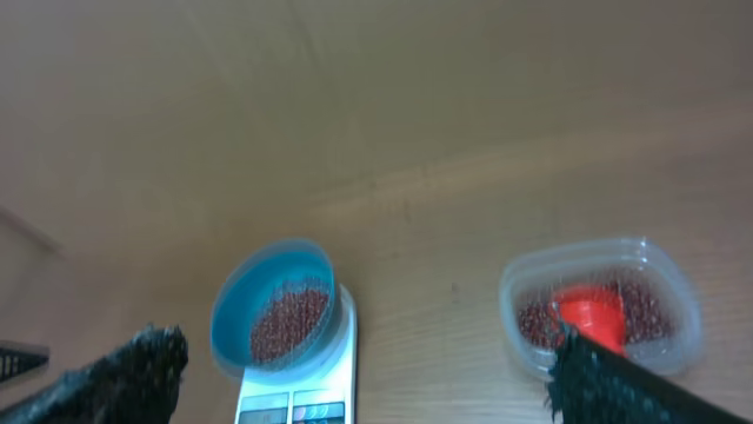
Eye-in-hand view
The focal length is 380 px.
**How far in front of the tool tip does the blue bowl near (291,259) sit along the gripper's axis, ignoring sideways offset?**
about 375 millimetres

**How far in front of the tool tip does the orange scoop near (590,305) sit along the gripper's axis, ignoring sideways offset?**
about 228 millimetres

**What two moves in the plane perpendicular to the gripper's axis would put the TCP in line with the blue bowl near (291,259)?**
115 millimetres left and 207 millimetres down

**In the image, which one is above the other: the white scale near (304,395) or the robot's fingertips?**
the robot's fingertips

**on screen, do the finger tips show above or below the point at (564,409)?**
above

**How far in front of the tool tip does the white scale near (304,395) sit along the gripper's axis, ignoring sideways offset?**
about 247 millimetres

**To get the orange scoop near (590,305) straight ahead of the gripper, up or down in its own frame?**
down

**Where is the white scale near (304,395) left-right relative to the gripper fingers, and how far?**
84 millimetres left

